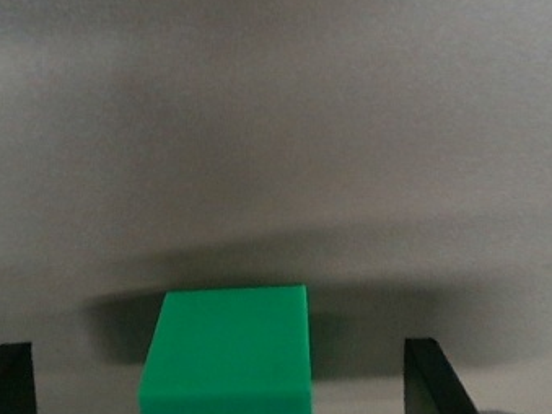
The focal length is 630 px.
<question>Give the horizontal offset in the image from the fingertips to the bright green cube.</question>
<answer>Right: 0.4 centimetres</answer>
